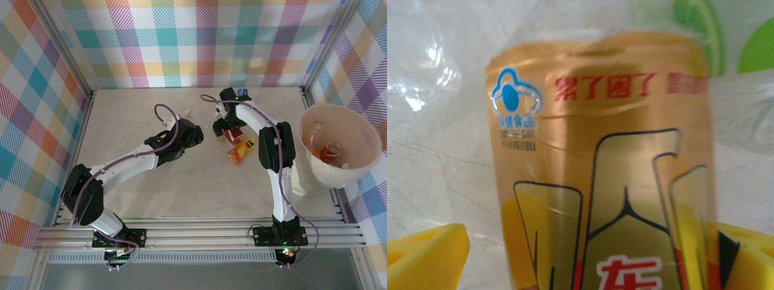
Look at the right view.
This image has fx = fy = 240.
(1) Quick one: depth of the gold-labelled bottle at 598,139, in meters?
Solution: The camera is 0.050m from the gold-labelled bottle at 598,139.
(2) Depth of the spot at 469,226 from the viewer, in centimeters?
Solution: Roughly 12.0cm from the viewpoint.
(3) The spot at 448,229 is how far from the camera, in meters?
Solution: About 0.082m.
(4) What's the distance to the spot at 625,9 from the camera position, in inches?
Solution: Close to 4.0in.
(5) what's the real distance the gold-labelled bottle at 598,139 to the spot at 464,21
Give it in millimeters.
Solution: That's roughly 89mm.
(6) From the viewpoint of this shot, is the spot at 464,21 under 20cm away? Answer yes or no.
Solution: yes
